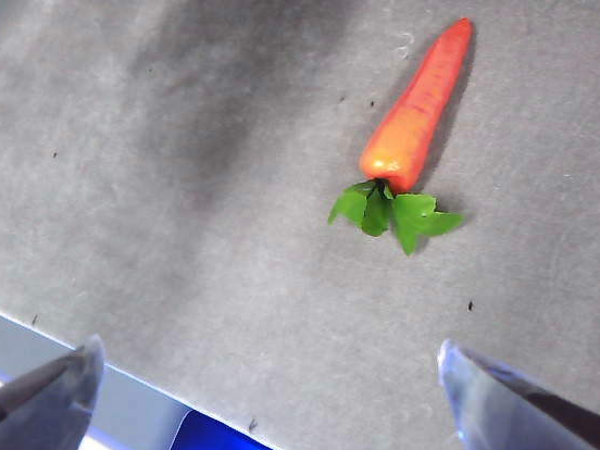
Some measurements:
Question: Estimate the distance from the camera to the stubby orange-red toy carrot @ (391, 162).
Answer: Depth: 0.314 meters.

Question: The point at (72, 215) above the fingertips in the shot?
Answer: Yes.

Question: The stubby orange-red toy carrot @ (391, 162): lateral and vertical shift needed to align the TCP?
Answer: 0.075 meters to the right and 0.017 meters up to line up with the stubby orange-red toy carrot @ (391, 162).

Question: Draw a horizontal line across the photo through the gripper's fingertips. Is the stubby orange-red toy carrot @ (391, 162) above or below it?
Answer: The stubby orange-red toy carrot @ (391, 162) appears above the gripper's fingertips in the photo.

